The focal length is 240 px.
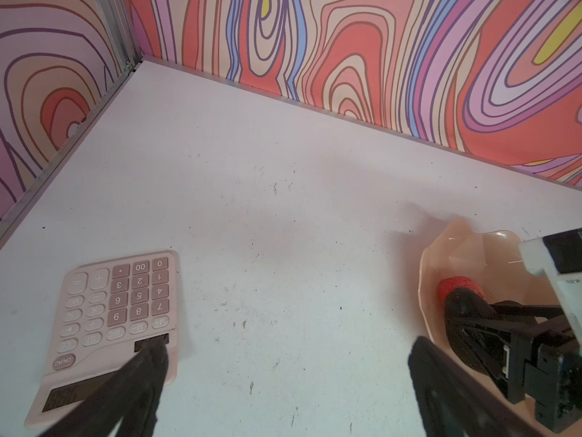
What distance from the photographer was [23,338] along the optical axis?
0.26 m

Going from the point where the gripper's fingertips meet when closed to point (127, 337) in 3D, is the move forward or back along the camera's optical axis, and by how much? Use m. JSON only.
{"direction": "forward", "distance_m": 0.162}

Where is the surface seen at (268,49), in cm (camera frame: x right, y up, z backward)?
(-4.4, 30.7, -46.9)

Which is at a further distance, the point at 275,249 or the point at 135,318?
the point at 275,249

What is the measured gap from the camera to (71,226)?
314 millimetres

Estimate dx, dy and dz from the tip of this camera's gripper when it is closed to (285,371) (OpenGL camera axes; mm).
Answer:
(-5, -122, -200)

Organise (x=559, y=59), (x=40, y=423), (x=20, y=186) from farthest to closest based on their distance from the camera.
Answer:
(x=559, y=59) > (x=20, y=186) > (x=40, y=423)

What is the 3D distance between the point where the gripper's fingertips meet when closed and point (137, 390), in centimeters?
5.0

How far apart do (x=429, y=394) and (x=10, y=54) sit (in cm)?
53.0

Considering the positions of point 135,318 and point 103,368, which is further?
point 135,318

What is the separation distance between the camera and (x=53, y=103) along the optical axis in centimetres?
37.8

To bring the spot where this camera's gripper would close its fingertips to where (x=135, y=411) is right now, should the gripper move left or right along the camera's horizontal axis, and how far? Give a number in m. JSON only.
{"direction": "left", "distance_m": 0.048}

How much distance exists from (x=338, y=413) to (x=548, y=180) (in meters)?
0.74

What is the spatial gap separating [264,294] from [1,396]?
0.889 feet

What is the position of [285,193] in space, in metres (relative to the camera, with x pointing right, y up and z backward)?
(-0.009, 0.039, -0.407)

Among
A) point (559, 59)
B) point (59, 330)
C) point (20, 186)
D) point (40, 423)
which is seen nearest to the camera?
point (40, 423)

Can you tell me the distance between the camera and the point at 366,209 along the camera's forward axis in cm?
42.8

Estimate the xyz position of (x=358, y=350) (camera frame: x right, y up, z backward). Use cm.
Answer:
(8.8, -16.1, -32.3)

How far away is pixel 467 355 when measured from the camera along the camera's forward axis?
0.964 feet

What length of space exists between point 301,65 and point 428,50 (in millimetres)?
231

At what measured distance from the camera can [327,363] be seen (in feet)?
1.01

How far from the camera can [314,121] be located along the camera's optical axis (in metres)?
0.50

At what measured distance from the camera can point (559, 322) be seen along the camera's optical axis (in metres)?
0.23

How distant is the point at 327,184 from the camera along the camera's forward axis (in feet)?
1.43

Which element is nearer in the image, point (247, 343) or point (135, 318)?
point (135, 318)

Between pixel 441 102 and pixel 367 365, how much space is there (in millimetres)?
489

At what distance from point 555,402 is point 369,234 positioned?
249 millimetres
